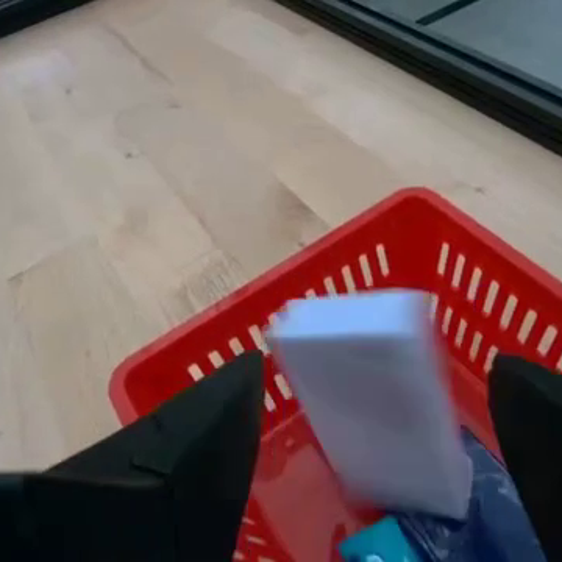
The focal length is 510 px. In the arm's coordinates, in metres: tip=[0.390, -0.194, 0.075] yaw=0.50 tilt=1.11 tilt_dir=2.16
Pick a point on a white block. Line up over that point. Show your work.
White block: at (367, 397)
Spot straight below the gripper: (374, 369)
Error right in the image ≈ -0.002 m
Error up in the image ≈ -0.004 m
Image right, in the arm's axes = (cos(yaw), sin(yaw)) = (cos(0.50), sin(0.50)) = (0.878, 0.479)
Image up, in the arm's axes = (-sin(yaw), cos(yaw)) = (-0.479, 0.878)
Move = error right × image right + error up × image up = -0.002 × (0.878, 0.479) + (-0.004) × (-0.479, 0.878) = (0.000, -0.004) m
Goal = tip + move = (0.390, -0.194) + (0.000, -0.004) = (0.390, -0.198) m
Distance to move = √(0.000² + (-0.004)²) = 0.004 m
Already lined up (within 0.02 m)? 0.004 < 0.02, so yes
